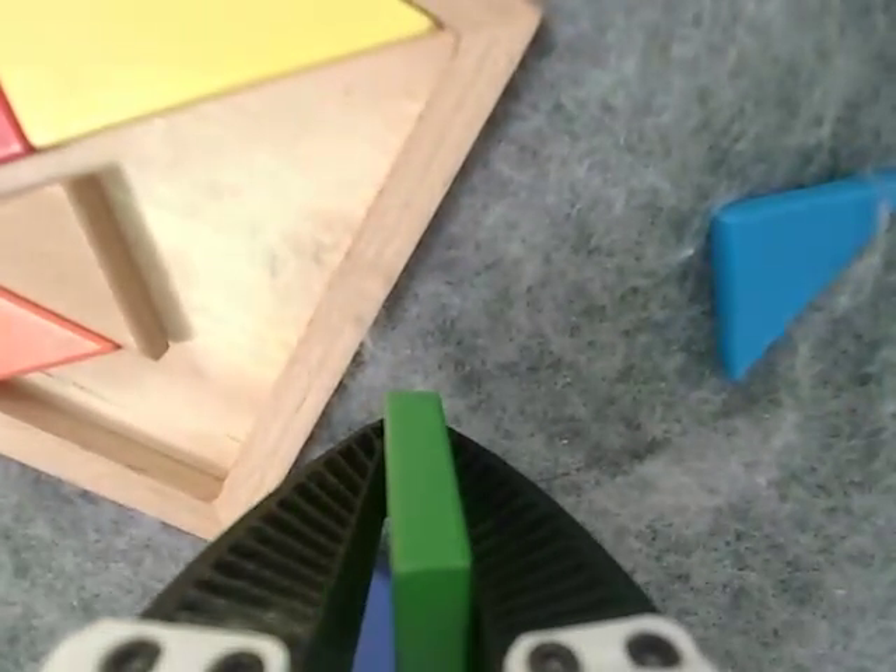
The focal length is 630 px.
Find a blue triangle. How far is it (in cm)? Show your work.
Position in the image: (784, 258)
Opposite edges: (733, 201), (825, 286)
Apparent size = sqrt((825 - 733)^2 + (286 - 201)^2) = 125 px
Physical size ≈ 2.4 cm
Depth = focal length * physical size / apparent size = 630 * 2.4 / 125 = 12.1 cm
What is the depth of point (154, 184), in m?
0.12
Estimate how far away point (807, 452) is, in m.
0.14
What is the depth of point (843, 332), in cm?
13.3
